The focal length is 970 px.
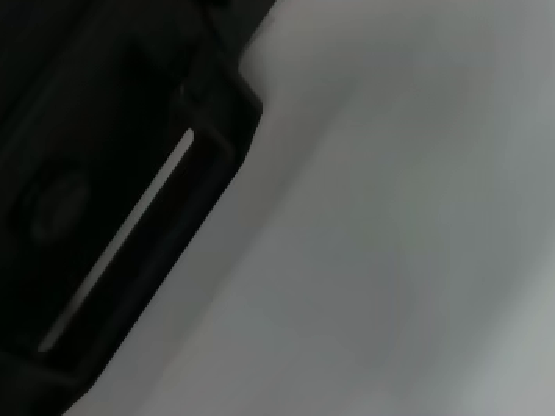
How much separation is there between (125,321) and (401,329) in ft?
0.267

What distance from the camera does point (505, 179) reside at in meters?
0.295

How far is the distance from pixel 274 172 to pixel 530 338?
0.307 feet

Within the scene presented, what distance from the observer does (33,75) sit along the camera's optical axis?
20.9 cm

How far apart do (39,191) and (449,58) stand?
13.7cm

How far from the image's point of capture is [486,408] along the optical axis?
11.22 inches

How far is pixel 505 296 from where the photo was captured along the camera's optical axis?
28.9 centimetres

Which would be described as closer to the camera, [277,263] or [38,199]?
[38,199]

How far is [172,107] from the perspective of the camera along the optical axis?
261mm

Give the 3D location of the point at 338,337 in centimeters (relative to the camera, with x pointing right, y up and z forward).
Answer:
(1.8, -3.9, 29.3)

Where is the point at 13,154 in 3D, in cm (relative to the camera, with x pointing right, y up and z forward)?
(-5.7, 1.2, 21.4)

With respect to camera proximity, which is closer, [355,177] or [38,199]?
[38,199]

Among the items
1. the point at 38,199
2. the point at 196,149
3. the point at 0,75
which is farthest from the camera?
the point at 196,149

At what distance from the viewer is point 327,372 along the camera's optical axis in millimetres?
292

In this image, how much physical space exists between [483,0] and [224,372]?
0.142 meters

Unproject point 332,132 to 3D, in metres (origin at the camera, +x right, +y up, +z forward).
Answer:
(0.017, 0.024, 0.306)

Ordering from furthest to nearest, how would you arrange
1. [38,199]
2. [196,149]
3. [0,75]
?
1. [196,149]
2. [38,199]
3. [0,75]

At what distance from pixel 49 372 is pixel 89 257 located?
0.045 metres

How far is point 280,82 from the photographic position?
312 millimetres

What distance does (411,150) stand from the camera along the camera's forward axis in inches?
11.85

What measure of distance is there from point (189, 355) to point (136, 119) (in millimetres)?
75

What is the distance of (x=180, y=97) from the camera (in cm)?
25.5

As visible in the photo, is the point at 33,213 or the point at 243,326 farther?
the point at 243,326
